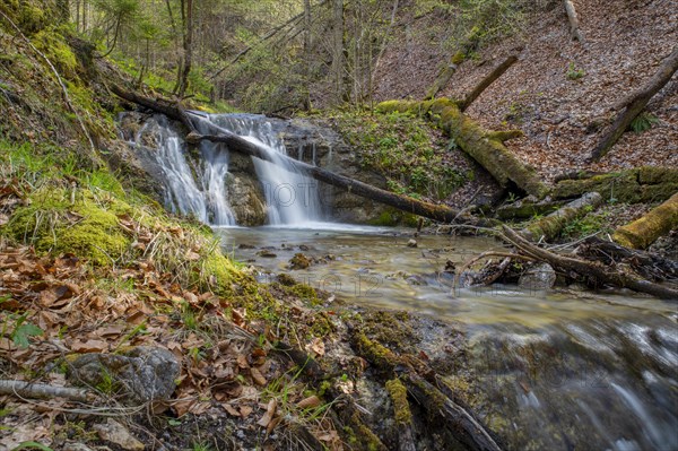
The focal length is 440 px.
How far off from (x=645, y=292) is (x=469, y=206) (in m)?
5.21

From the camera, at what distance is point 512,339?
315cm

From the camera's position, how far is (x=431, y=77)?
1992 cm

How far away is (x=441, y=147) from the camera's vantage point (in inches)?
491

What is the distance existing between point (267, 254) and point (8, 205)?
131 inches

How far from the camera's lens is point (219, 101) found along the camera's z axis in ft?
69.1

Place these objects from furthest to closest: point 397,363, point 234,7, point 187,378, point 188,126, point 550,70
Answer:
1. point 234,7
2. point 550,70
3. point 188,126
4. point 397,363
5. point 187,378

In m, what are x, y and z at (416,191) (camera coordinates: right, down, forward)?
(2.00, -0.87, 11.32)

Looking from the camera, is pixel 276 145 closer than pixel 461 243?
No

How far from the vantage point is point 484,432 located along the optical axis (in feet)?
7.32

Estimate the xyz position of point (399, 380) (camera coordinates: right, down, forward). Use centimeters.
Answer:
(34, 88, 249)

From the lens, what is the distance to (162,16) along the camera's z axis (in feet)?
54.7

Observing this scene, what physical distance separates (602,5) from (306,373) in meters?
20.1

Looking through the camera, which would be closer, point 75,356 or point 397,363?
point 75,356

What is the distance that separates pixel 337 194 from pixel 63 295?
895 cm

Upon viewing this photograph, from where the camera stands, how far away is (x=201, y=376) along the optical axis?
2229 mm

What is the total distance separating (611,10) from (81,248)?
19.6m

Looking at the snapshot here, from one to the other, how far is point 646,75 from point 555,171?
4.91 m

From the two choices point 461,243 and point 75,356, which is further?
point 461,243

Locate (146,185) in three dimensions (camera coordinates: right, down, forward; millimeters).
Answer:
(-3593, -738, 8188)

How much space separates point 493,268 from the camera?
5.36 metres

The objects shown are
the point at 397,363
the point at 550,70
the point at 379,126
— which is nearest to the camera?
the point at 397,363

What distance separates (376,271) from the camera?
18.2 ft
